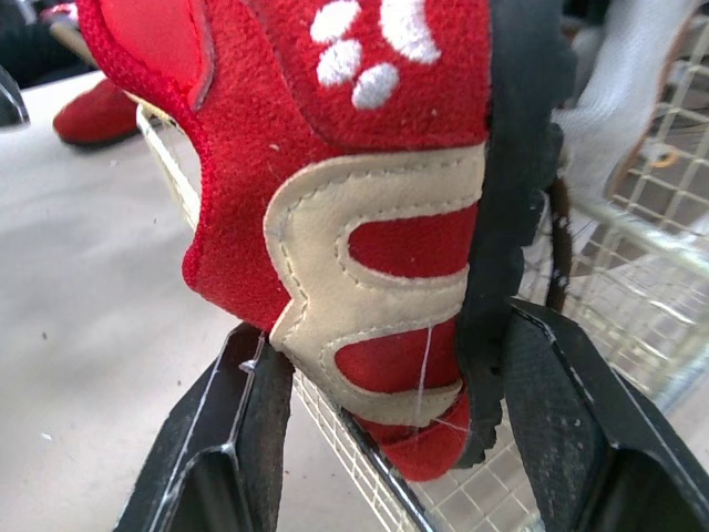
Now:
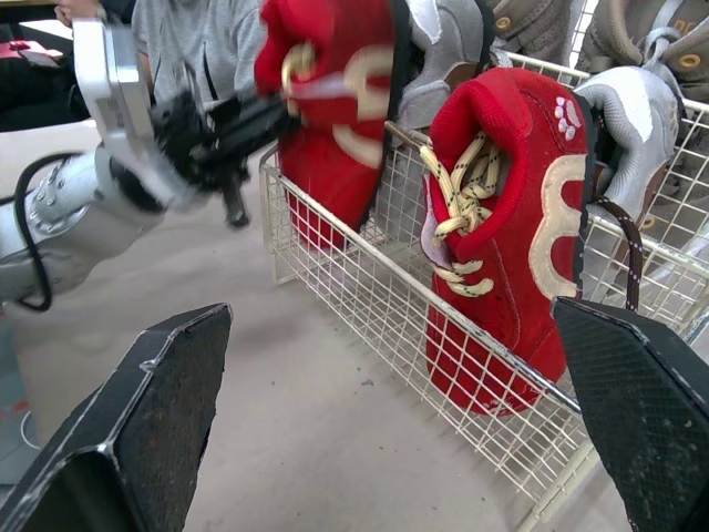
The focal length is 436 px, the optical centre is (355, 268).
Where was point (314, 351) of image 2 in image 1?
hidden
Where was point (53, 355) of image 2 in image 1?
out of view
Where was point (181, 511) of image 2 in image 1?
on the gripper
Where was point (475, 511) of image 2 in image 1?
out of view
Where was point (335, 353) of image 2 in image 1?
hidden
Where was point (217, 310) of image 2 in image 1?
on the gripper
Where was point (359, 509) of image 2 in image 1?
out of view
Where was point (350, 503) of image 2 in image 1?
out of view
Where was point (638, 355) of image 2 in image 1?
on the gripper
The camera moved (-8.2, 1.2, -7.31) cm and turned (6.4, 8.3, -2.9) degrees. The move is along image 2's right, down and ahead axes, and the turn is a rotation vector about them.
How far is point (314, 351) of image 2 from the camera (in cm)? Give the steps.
Match in image 1: hidden, so can't triangulate
Depth by eye ≈ 29.3 cm
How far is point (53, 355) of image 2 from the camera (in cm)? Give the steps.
Match in image 1: out of view, so can't triangulate
Depth by eye ≈ 27.5 cm
